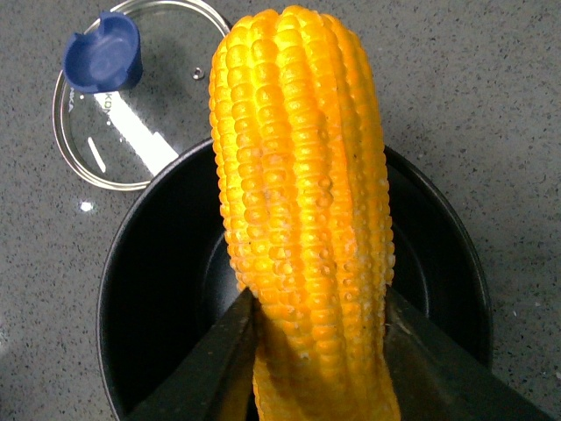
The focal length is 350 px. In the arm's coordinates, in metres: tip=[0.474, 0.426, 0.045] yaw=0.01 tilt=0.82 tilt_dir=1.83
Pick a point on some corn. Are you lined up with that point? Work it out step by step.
Corn: pixel (294, 117)
Where the gripper would land if lowered straight down: (308, 293)
Error right in the image ≈ 0.001 m
Error up in the image ≈ 0.042 m
Image right, in the arm's axes = (cos(yaw), sin(yaw)) = (cos(0.01), sin(0.01)) = (1.000, 0.010)
Image up, in the arm's axes = (-sin(yaw), cos(yaw)) = (-0.010, 1.000)
Move = error right * image right + error up * image up = 0.001 * (1.000, 0.010) + 0.042 * (-0.010, 1.000) = (0.001, 0.042) m
Target = tip + move = (0.474, 0.426) + (0.001, 0.042) = (0.475, 0.468) m
Length of the move = sqrt(0.001^2 + 0.042^2) = 0.042 m
Lined up (within 0.02 m)? 0.042 >= 0.02, so no
